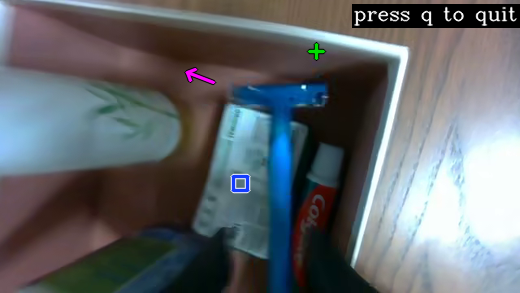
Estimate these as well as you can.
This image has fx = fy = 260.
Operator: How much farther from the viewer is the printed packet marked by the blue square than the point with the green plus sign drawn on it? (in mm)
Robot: 62 millimetres.
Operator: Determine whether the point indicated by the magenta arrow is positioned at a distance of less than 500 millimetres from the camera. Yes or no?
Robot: Yes.
